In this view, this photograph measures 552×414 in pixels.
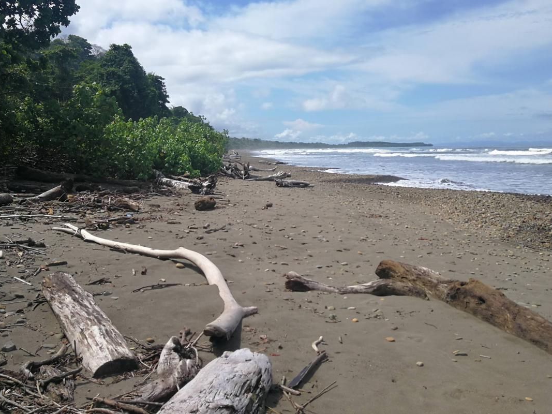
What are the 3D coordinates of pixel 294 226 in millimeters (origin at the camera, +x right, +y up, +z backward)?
(391, -415, -9055)

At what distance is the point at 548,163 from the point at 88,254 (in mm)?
39070

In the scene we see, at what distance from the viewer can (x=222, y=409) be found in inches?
96.5

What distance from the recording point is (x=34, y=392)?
289 cm

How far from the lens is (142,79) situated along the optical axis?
122ft

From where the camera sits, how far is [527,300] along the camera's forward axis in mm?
5555

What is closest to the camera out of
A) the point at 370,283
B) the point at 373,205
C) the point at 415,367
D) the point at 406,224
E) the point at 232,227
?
the point at 415,367

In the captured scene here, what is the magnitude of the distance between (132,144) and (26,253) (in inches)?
283

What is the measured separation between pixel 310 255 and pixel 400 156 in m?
53.5

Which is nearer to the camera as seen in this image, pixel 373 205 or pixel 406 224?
pixel 406 224

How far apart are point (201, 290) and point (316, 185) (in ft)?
48.3

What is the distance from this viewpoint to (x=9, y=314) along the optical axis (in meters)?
3.93

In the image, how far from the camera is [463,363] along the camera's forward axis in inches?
147

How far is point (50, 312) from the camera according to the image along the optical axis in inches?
160

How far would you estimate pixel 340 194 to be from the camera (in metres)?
16.3

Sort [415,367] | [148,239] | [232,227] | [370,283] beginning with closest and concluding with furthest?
[415,367] < [370,283] < [148,239] < [232,227]

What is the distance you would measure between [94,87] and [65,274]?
835 centimetres

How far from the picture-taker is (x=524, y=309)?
4349 millimetres

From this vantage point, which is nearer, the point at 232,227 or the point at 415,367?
the point at 415,367

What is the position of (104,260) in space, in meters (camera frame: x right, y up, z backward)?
(-2.21, -0.69, -5.70)

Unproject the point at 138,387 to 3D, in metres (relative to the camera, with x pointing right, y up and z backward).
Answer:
(-0.94, -1.24, -3.02)

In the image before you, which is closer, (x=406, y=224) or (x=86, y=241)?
(x=86, y=241)

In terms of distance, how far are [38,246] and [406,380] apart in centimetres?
473
